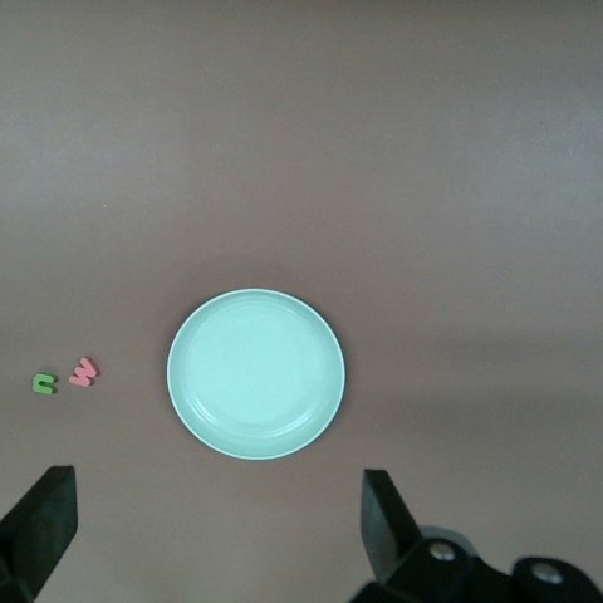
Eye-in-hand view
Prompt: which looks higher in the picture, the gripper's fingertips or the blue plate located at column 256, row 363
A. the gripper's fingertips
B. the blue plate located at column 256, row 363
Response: B.

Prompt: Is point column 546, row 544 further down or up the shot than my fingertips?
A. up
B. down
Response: B.

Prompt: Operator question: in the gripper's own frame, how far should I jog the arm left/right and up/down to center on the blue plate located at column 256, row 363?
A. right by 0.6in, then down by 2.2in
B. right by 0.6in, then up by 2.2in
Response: A.

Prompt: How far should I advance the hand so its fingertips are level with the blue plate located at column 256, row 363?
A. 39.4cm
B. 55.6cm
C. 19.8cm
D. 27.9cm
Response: A.

